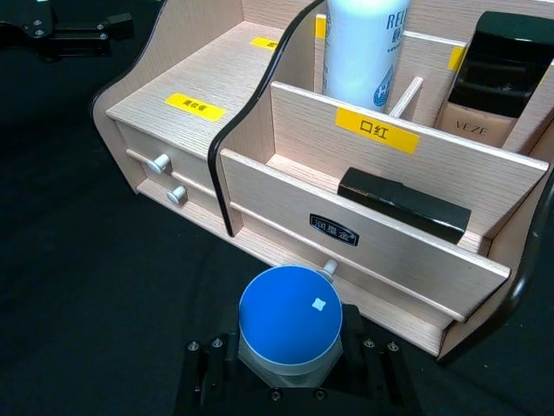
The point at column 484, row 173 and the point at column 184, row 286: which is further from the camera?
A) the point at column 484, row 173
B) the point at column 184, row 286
B
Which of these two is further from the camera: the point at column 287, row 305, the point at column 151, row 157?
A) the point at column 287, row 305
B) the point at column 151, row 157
B
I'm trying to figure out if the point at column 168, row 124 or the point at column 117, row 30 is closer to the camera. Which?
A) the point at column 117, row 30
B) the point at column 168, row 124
B
